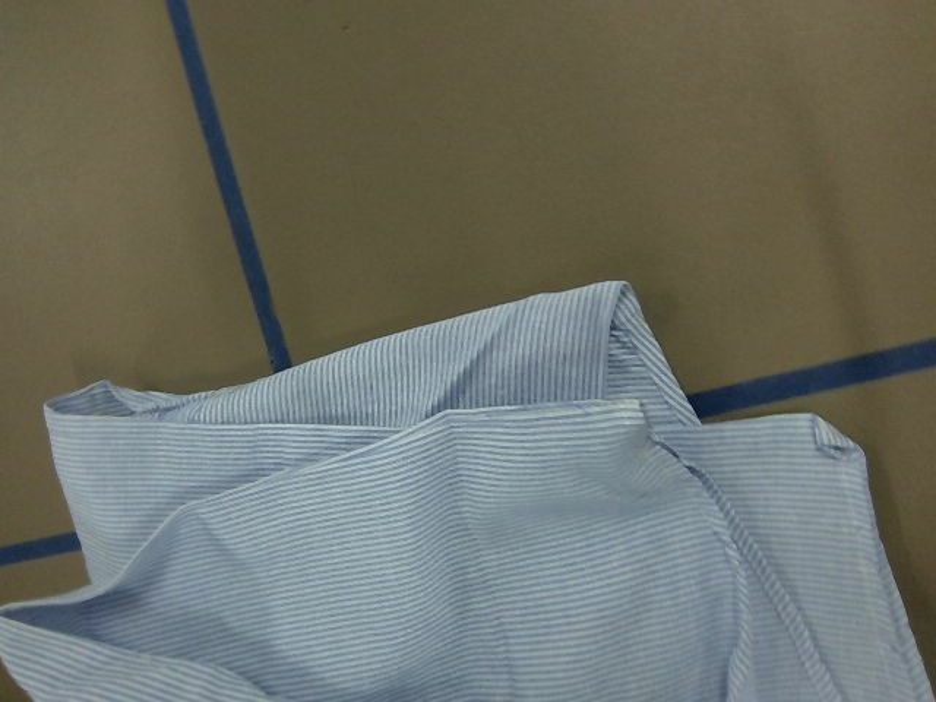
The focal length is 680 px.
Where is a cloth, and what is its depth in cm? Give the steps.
Pixel: (483, 505)
Opposite edges: (66, 491), (866, 491)
Size in pixels = 866 − 66 = 800 px
Physical size ≈ 32.3 cm
Depth = focal length × physical size ÷ size in pixels = 680 × 32.3 ÷ 800 = 27.5 cm
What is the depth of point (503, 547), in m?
0.270
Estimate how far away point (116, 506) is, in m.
0.294
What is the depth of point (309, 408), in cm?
28.2
